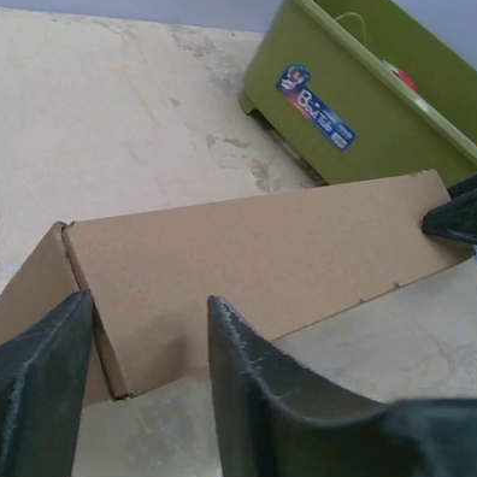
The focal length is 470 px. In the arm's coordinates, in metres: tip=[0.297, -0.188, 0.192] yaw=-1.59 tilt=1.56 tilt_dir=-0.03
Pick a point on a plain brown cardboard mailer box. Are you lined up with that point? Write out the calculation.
Plain brown cardboard mailer box: pixel (300, 255)
Where the gripper would land if lowered vertically: (138, 321)
Error right in the picture ≈ 0.074 m
Error up in the picture ≈ 0.048 m
Picture right, in the arm's axes = (cos(yaw), sin(yaw)) = (cos(-1.59), sin(-1.59)) = (-0.019, -1.000)
Picture up, in the arm's axes = (-sin(yaw), cos(yaw)) = (1.000, -0.019)
Move = error right × picture right + error up × picture up = 0.074 × (-0.019, -1.000) + 0.048 × (1.000, -0.019) = (0.047, -0.075) m
Target = tip + move = (0.297, -0.188) + (0.047, -0.075) = (0.344, -0.263) m
Length of the move = √(0.047² + (-0.075)²) = 0.089 m
Lined up (within 0.02 m)? 0.089 ≥ 0.02, so no
